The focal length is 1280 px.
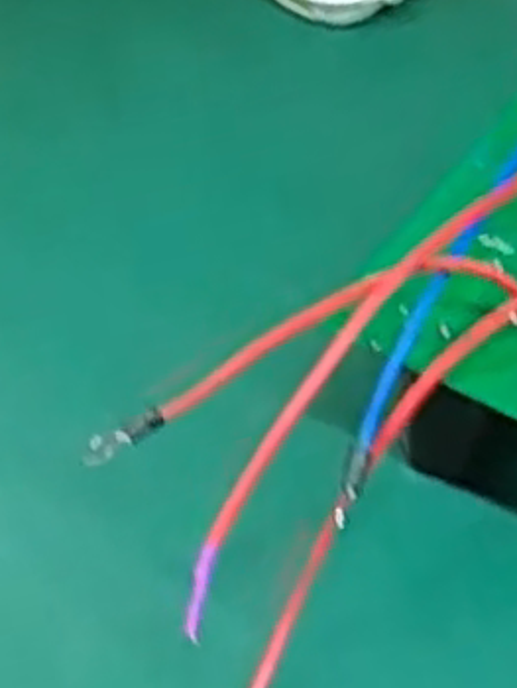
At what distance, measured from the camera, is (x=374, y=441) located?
1.314 ft

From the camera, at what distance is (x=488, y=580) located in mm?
419

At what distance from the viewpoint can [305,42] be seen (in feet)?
2.060

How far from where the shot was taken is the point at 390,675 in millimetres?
402

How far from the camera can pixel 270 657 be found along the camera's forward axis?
38.8 centimetres

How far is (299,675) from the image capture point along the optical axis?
1.324 ft

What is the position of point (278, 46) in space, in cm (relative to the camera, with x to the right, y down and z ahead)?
(1.0, -14.7, 63.0)

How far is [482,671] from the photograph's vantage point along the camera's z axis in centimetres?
39.9

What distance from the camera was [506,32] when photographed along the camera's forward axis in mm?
620

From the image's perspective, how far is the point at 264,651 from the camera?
389mm

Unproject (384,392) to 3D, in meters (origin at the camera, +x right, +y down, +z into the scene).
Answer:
(0.040, 0.015, 0.403)
